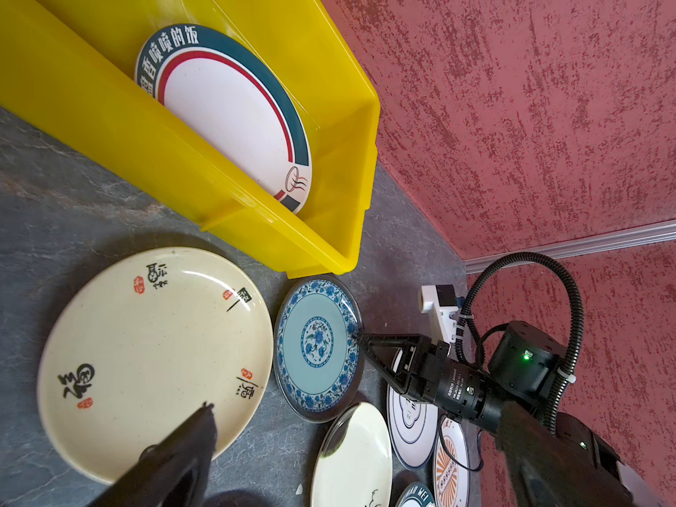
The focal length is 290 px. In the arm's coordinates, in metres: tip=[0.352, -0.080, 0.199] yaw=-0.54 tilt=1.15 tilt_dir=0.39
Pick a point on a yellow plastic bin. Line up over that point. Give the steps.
Yellow plastic bin: pixel (48, 58)
Spot straight below the gripper: (138, 398)
Error right in the picture ≈ -0.093 m
Error up in the picture ≈ 0.139 m
Picture right, in the arm's axes = (cos(yaw), sin(yaw)) = (cos(-0.54), sin(-0.54)) = (0.858, -0.514)
Picture up, in the arm's axes = (-sin(yaw), cos(yaw)) = (0.514, 0.858)
Move = error right × picture right + error up × picture up = -0.093 × (0.858, -0.514) + 0.139 × (0.514, 0.858) = (-0.008, 0.167) m
Target = tip + move = (0.352, -0.080) + (-0.008, 0.167) = (0.344, 0.087) m
Length of the move = √((-0.008)² + 0.167²) = 0.167 m
Lined up already (within 0.02 m)? 0.167 ≥ 0.02, so no
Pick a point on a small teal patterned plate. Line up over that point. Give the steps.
Small teal patterned plate: pixel (319, 359)
Spot straight below the gripper: (138, 398)
Error right in the picture ≈ 0.179 m
Error up in the picture ≈ 0.028 m
Picture right, in the arm's axes = (cos(yaw), sin(yaw)) = (cos(-0.54), sin(-0.54)) = (0.858, -0.514)
Picture up, in the arm's axes = (-sin(yaw), cos(yaw)) = (0.514, 0.858)
Move = error right × picture right + error up × picture up = 0.179 × (0.858, -0.514) + 0.028 × (0.514, 0.858) = (0.168, -0.068) m
Target = tip + move = (0.352, -0.080) + (0.168, -0.068) = (0.520, -0.148) m
Length of the move = √(0.168² + (-0.068)²) = 0.181 m
Lined up already (within 0.02 m)? 0.181 ≥ 0.02, so no
